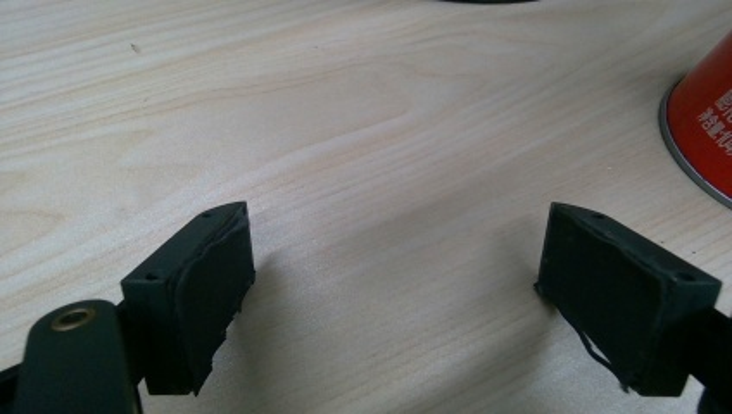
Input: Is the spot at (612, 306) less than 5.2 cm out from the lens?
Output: no
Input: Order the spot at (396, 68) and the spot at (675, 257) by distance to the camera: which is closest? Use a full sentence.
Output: The spot at (396, 68) and the spot at (675, 257) differ in depth, and the closer of them is the spot at (675, 257).
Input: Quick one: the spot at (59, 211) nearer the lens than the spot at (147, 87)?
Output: yes
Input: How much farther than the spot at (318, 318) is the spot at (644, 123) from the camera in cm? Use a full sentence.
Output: Relative to the camera, the spot at (644, 123) is deeper than the spot at (318, 318) by 3.3 cm.
